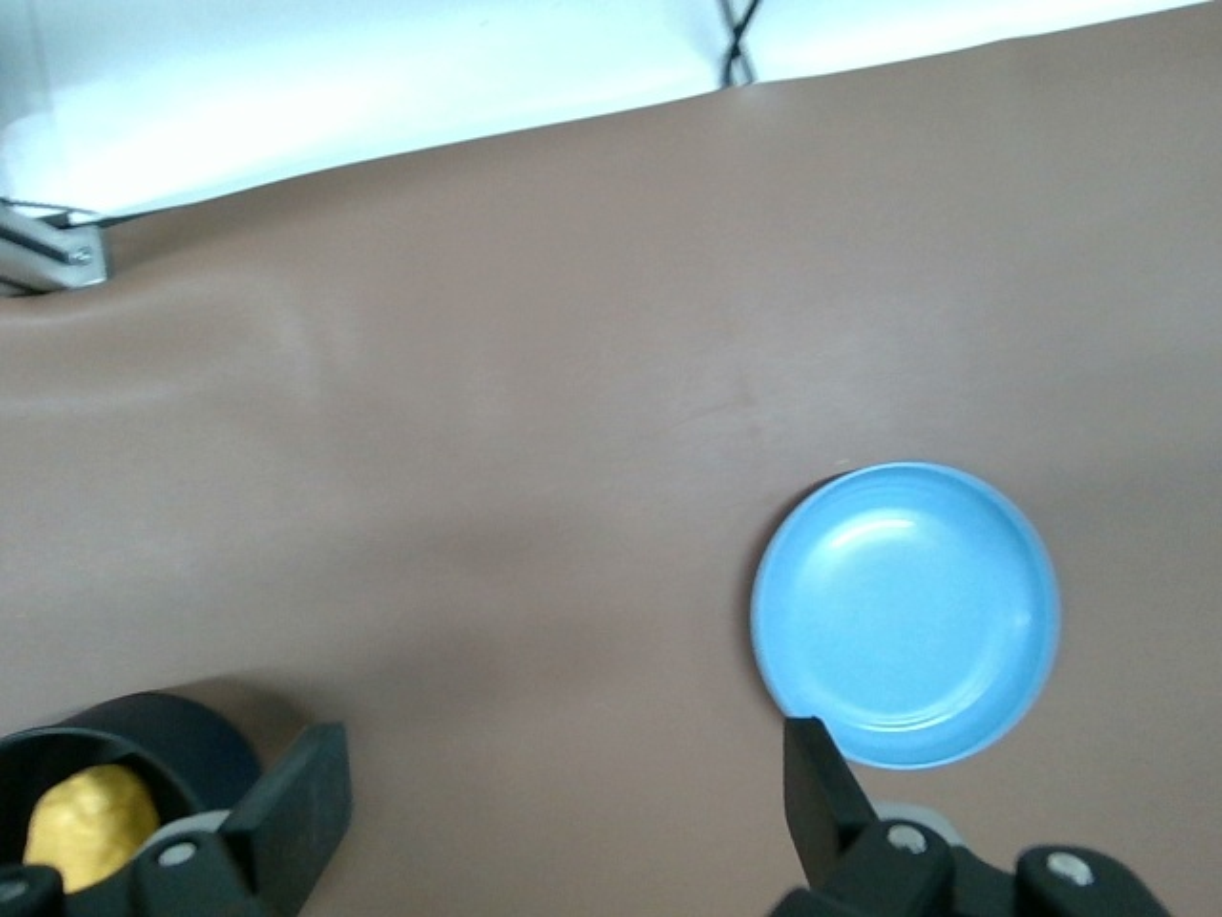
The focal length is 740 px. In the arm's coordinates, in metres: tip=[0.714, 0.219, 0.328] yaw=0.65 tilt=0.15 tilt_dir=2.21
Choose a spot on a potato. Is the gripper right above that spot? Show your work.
Potato: at (84, 824)
Where the gripper would land: (594, 570)
Gap right in the picture ≈ -0.306 m
Gap up in the picture ≈ -0.141 m
Picture right, in the arm's axes = (cos(yaw), sin(yaw)) = (cos(0.65), sin(0.65)) = (0.796, 0.605)
Picture up, in the arm's axes = (-sin(yaw), cos(yaw)) = (-0.605, 0.796)
Move = gap right × picture right + gap up × picture up = -0.306 × (0.796, 0.605) + (-0.141) × (-0.605, 0.796) = (-0.158, -0.297) m
Target = tip + move = (0.714, 0.219) + (-0.158, -0.297) = (0.556, -0.078) m
Distance to move = √((-0.158)² + (-0.297)²) = 0.336 m
Lined up (within 0.02 m)? 0.336 ≥ 0.02, so no
